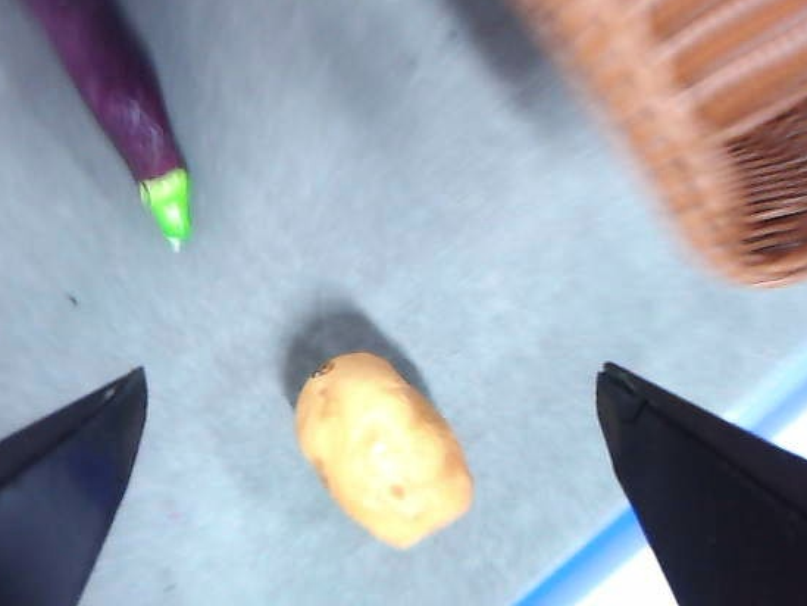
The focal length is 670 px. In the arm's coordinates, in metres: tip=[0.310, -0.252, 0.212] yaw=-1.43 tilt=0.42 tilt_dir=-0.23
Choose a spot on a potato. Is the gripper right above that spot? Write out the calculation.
Potato: at (382, 449)
Spot straight below the gripper: (311, 321)
Gap right in the image: about 0.025 m
Gap up in the image: about -0.049 m
Image right, in the arm's axes = (cos(yaw), sin(yaw)) = (cos(-1.43), sin(-1.43)) = (0.140, -0.990)
Image up, in the arm's axes = (-sin(yaw), cos(yaw)) = (0.990, 0.140)
Move = gap right * image right + gap up * image up = 0.025 * (0.140, -0.990) + (-0.049) * (0.990, 0.140) = (-0.045, -0.032) m
New position = tip + move = (0.310, -0.252) + (-0.045, -0.032) = (0.265, -0.284) m
Distance to move = sqrt((-0.045)^2 + (-0.032)^2) = 0.055 m
Lined up (within 0.02 m)? 0.055 >= 0.02, so no
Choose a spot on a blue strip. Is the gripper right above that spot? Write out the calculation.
Blue strip: at (596, 558)
Spot straight below the gripper: (311, 321)
Gap right in the image: about 0.150 m
Gap up in the image: about -0.127 m
Image right, in the arm's axes = (cos(yaw), sin(yaw)) = (cos(-1.43), sin(-1.43)) = (0.140, -0.990)
Image up, in the arm's axes = (-sin(yaw), cos(yaw)) = (0.990, 0.140)
Move = gap right * image right + gap up * image up = 0.150 * (0.140, -0.990) + (-0.127) * (0.990, 0.140) = (-0.105, -0.166) m
New position = tip + move = (0.310, -0.252) + (-0.105, -0.166) = (0.205, -0.418) m
Distance to move = sqrt((-0.105)^2 + (-0.166)^2) = 0.196 m
Lined up (within 0.02 m)? 0.196 >= 0.02, so no
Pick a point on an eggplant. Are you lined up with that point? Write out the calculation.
Eggplant: at (83, 46)
Spot straight below the gripper: (311, 321)
Gap right in the image: about -0.094 m
Gap up in the image: about 0.115 m
Image right, in the arm's axes = (cos(yaw), sin(yaw)) = (cos(-1.43), sin(-1.43)) = (0.140, -0.990)
Image up, in the arm's axes = (-sin(yaw), cos(yaw)) = (0.990, 0.140)
Move = gap right * image right + gap up * image up = -0.094 * (0.140, -0.990) + 0.115 * (0.990, 0.140) = (0.101, 0.109) m
New position = tip + move = (0.310, -0.252) + (0.101, 0.109) = (0.411, -0.143) m
Distance to move = sqrt(0.101^2 + 0.109^2) = 0.149 m
Lined up (within 0.02 m)? 0.149 >= 0.02, so no
